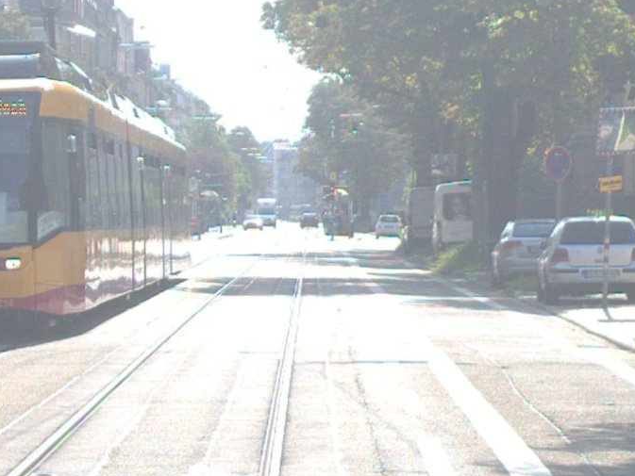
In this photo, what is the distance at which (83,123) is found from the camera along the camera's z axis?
37864 mm

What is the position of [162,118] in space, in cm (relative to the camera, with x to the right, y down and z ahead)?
(-239, -185, 5015)

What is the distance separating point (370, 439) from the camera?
2046cm

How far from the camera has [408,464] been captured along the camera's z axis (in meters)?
18.6

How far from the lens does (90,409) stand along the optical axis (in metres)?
23.2

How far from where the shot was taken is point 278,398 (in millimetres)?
24398

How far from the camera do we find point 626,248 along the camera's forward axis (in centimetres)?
5144

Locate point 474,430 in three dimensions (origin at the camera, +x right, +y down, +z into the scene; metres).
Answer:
(1.03, 1.26, 21.35)

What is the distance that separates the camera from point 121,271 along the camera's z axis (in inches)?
1579

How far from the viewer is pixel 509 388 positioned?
26.1 m

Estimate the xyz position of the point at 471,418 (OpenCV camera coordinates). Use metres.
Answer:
(1.06, 1.25, 22.36)

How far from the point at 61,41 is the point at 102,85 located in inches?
46.2

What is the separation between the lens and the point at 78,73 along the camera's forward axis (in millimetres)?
37914
